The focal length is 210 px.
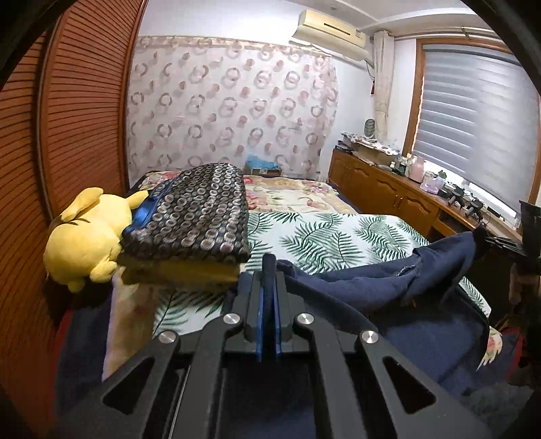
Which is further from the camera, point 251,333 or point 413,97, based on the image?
point 413,97

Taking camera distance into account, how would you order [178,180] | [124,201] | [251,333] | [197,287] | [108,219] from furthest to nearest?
[124,201] > [108,219] > [178,180] > [197,287] > [251,333]

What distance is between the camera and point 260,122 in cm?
198.5

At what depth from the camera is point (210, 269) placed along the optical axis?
0.254 meters

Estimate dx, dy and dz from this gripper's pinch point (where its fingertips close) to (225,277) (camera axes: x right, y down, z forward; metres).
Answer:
(-0.056, 0.033, 0.129)

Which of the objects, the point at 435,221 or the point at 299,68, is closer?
the point at 435,221

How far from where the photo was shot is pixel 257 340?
6.8cm

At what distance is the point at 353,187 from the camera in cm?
206.2

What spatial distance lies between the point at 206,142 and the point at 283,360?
2162 millimetres

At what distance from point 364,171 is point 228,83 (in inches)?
63.61

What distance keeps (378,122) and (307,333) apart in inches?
99.84

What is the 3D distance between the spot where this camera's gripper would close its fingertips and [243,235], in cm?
16.3

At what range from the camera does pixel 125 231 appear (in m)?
0.221

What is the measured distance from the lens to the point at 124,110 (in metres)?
0.847

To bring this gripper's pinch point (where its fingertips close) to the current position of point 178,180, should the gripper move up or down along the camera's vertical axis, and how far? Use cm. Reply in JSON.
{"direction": "up", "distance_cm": 12.9}

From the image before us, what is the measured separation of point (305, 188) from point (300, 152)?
2.779ft

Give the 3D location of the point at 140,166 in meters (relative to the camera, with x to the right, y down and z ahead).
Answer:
(-1.350, -0.615, 1.827)

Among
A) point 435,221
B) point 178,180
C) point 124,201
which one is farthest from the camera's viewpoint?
point 435,221

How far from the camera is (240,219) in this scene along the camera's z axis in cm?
32.1

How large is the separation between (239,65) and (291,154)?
1144 millimetres

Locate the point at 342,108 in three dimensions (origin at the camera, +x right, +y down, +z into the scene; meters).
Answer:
(0.884, -1.389, 2.096)

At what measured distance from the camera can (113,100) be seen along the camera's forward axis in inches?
27.46

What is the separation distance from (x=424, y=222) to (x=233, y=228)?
5.057 feet

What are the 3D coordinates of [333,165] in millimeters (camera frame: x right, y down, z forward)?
(797, -727, 2390)

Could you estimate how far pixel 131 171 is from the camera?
1819mm

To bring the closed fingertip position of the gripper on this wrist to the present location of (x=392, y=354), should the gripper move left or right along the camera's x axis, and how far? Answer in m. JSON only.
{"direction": "right", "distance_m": 0.042}

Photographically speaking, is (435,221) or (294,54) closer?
(435,221)
